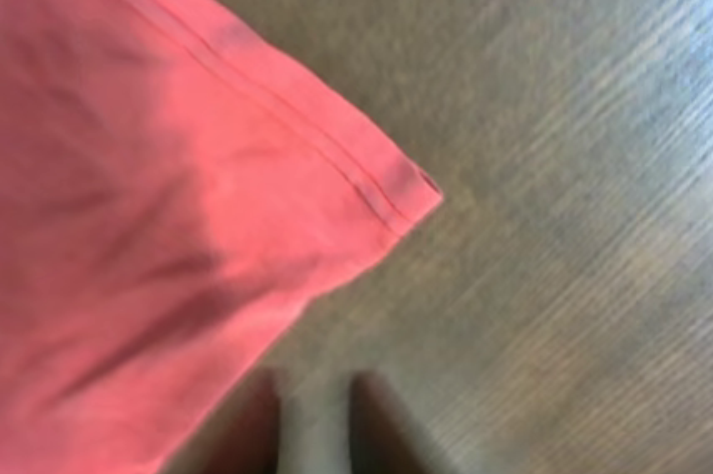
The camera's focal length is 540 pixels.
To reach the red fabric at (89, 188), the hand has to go left.
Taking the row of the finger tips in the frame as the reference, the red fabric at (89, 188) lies above it.
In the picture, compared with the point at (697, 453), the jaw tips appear higher.
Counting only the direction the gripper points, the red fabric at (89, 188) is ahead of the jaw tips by 4.3 in.
